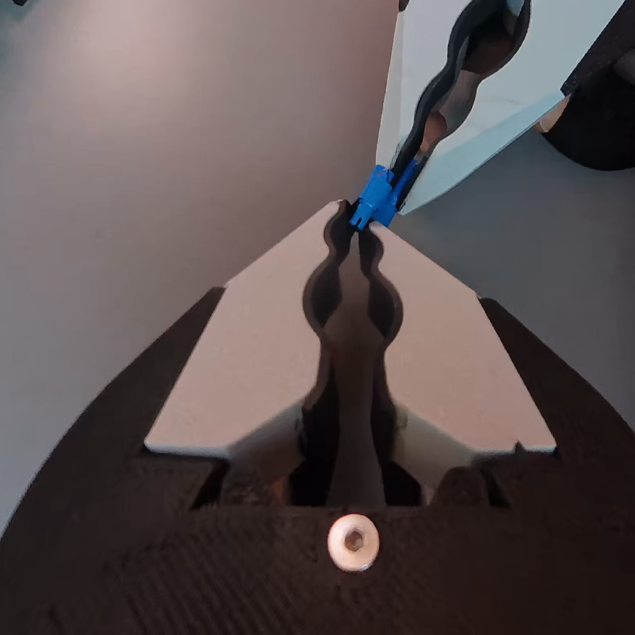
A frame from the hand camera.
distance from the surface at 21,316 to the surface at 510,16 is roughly 206 mm
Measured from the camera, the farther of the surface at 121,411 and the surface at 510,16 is the surface at 510,16.
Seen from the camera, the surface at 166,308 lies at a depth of 145 mm.
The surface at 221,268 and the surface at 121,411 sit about 84 mm from each other.
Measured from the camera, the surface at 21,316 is 134 mm away.
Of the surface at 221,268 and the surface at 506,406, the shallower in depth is the surface at 506,406.
